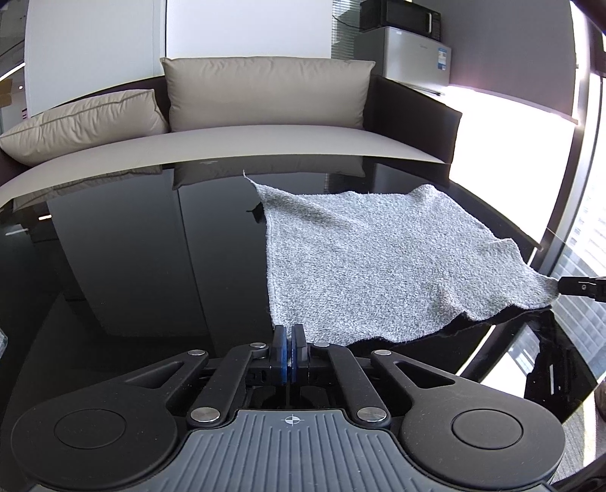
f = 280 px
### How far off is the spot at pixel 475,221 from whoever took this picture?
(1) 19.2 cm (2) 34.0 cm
(2) 34.0 cm

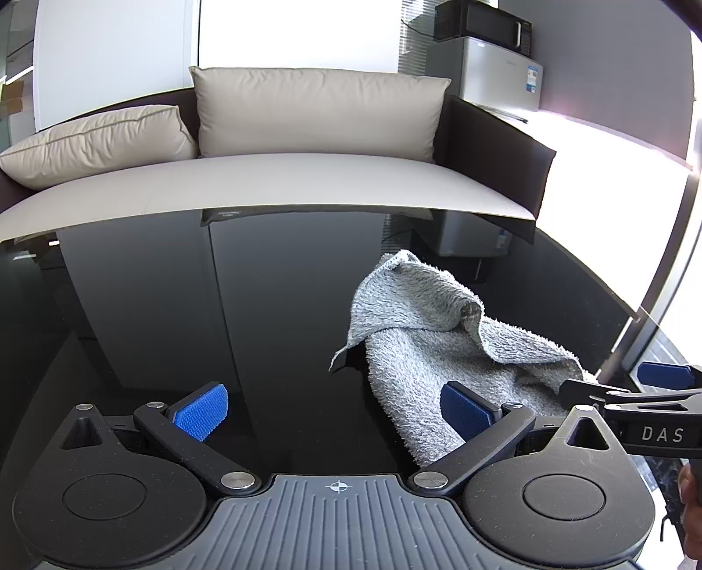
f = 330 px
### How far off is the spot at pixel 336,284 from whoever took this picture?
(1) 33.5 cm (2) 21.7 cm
(1) 33.5 cm

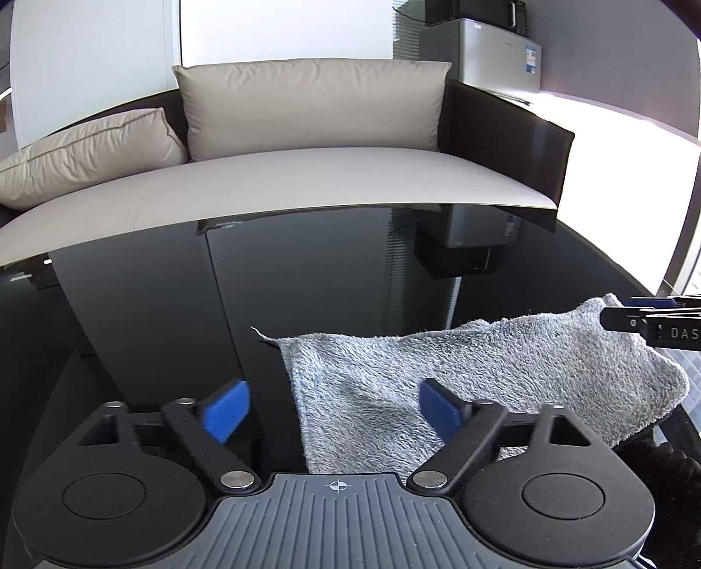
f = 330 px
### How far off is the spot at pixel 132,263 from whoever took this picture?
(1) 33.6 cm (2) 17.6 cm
(1) 33.6 cm

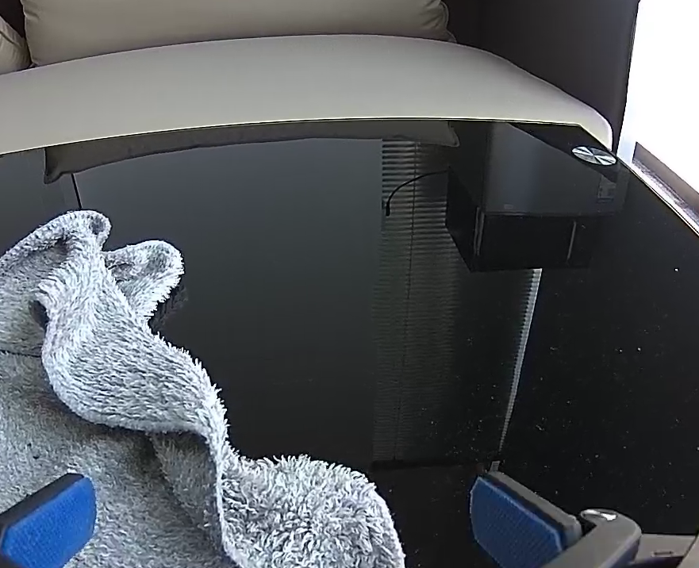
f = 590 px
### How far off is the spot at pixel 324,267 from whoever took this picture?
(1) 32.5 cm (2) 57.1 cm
(1) 32.5 cm

